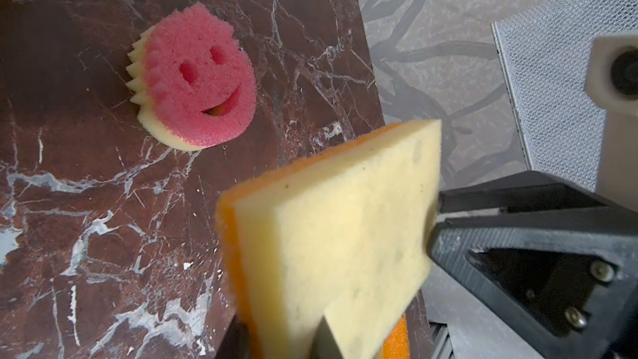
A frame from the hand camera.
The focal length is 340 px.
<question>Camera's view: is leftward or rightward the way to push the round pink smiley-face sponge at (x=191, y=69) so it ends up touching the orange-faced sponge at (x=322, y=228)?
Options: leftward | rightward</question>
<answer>rightward</answer>
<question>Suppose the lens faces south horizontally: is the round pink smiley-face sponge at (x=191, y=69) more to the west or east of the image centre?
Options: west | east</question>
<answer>east</answer>
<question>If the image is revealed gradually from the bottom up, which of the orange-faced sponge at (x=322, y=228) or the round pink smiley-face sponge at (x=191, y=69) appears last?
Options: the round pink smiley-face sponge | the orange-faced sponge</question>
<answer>the round pink smiley-face sponge</answer>
